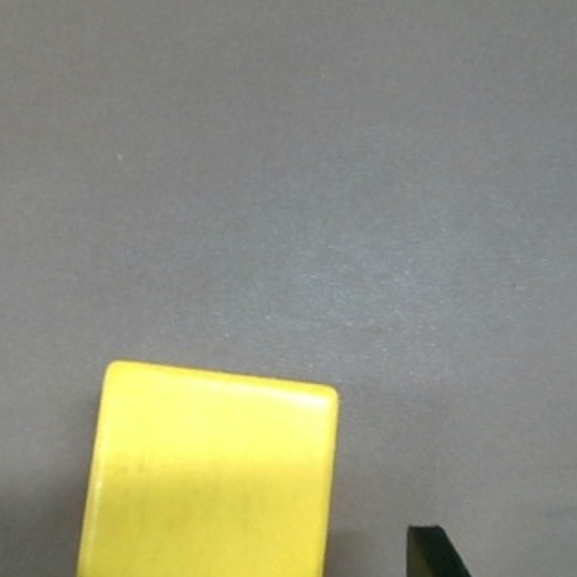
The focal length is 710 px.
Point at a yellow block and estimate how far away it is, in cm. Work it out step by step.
Position in the image: (214, 463)
Opposite edges: (91, 483), (328, 511)
Size in the image = sqrt((328 - 91)**2 + (511 - 483)**2) = 239 px
Physical size ~ 4.7 cm
Distance from the camera = focal length * physical size / size in the image = 710 * 4.7 / 239 = 14.0 cm
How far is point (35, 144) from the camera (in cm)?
19.9
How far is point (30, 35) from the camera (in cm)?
20.5
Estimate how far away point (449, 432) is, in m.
0.188
